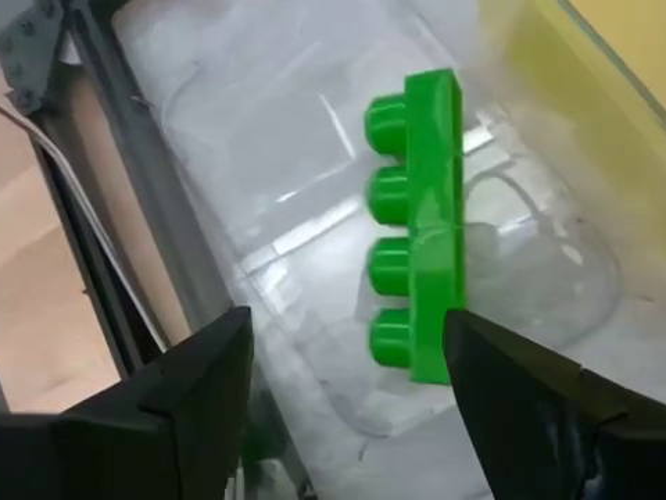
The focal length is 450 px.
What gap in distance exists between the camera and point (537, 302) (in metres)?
0.213

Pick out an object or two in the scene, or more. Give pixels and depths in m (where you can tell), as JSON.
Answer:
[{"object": "long green brick", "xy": [422, 228], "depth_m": 0.188}, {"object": "clear container", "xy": [541, 264]}]

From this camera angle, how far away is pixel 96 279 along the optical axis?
256 mm

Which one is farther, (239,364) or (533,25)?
(533,25)

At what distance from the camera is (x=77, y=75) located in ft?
0.839

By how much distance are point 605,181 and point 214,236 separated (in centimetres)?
19.5

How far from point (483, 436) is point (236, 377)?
50mm

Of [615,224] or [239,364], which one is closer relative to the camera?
[239,364]

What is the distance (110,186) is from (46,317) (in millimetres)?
98

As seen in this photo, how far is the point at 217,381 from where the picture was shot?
0.250 ft

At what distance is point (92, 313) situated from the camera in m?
0.261

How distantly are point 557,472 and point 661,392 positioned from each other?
0.571 feet

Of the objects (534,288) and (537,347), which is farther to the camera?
(534,288)

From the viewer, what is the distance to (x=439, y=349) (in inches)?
7.22

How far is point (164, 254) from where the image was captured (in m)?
0.245

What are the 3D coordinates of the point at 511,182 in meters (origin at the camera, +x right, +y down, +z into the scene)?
(0.082, -0.031, 0.215)

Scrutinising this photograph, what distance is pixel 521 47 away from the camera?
0.213 meters

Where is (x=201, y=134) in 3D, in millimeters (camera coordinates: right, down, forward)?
(-76, -67, 255)
